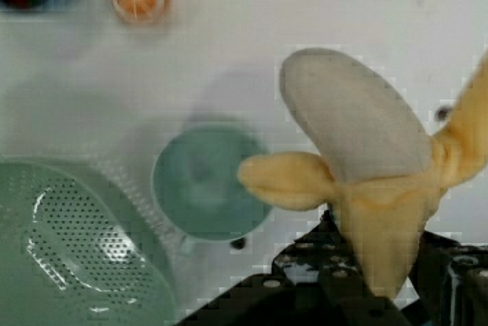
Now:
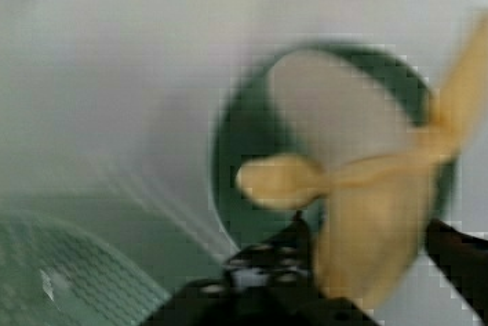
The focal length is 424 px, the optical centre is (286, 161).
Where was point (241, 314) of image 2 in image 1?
on the gripper
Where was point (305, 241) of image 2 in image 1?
on the gripper
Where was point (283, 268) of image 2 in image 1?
on the gripper
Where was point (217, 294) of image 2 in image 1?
on the gripper
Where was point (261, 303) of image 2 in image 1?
on the gripper
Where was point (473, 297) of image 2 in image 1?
on the gripper
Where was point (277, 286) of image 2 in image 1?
on the gripper
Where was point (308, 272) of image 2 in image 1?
on the gripper
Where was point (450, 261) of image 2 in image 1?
on the gripper
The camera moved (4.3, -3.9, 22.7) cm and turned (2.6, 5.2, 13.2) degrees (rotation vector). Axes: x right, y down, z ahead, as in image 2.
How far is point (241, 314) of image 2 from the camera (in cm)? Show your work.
Match in image 1: it moves with the camera, so can't triangulate
Depth ≈ 10.3 cm
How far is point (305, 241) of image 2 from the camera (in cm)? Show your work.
Match in image 1: it moves with the camera, so can't triangulate
Depth ≈ 14.0 cm
